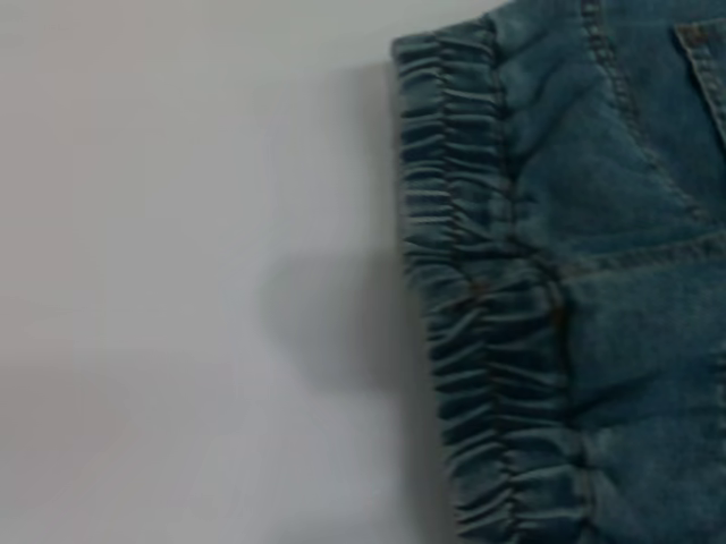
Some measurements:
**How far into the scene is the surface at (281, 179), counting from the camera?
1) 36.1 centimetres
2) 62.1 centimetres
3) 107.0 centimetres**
1) 36.1 centimetres

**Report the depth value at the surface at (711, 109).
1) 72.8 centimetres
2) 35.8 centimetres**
2) 35.8 centimetres

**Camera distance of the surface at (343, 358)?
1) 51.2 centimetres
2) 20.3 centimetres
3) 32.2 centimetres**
3) 32.2 centimetres

